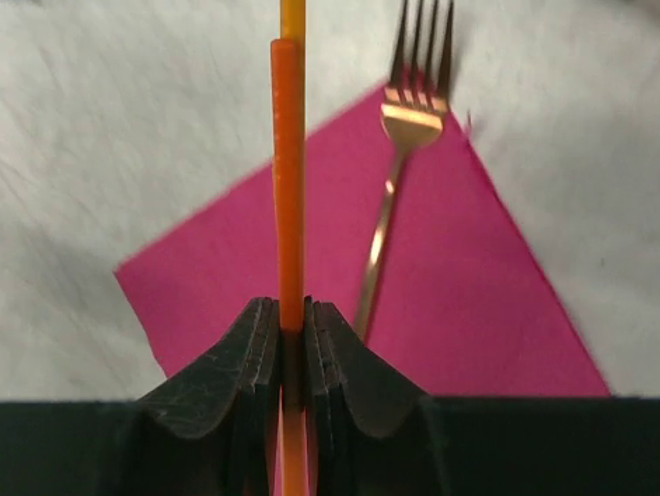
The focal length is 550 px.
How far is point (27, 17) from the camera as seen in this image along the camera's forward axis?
1.002 ft

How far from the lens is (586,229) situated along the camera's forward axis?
0.220 metres

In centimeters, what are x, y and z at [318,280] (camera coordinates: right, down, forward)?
(-0.6, 1.6, 26.6)

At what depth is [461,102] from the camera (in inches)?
8.97

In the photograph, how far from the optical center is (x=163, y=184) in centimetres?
29.1

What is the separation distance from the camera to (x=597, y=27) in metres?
0.206

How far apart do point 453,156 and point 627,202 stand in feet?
0.219

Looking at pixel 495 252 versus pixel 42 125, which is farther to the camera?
pixel 42 125

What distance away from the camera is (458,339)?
0.245 metres

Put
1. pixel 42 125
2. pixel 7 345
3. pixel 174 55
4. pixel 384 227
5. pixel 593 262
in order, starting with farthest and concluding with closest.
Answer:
pixel 7 345
pixel 42 125
pixel 174 55
pixel 384 227
pixel 593 262

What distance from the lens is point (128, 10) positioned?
27.9cm

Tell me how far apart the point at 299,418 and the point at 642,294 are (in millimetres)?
156

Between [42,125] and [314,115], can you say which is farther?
[42,125]

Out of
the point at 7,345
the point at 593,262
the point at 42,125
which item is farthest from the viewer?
the point at 7,345

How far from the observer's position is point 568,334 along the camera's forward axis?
0.228 meters

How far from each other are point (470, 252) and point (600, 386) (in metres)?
0.073

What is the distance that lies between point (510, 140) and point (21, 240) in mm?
297

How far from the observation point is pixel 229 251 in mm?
282

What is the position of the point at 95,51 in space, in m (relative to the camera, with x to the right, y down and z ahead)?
(-0.129, -0.108, 0.292)

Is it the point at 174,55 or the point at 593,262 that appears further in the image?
the point at 174,55

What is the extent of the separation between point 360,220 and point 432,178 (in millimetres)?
37

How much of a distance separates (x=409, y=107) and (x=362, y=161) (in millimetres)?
31

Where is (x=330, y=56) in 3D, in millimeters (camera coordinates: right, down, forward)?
(0, -85, 245)
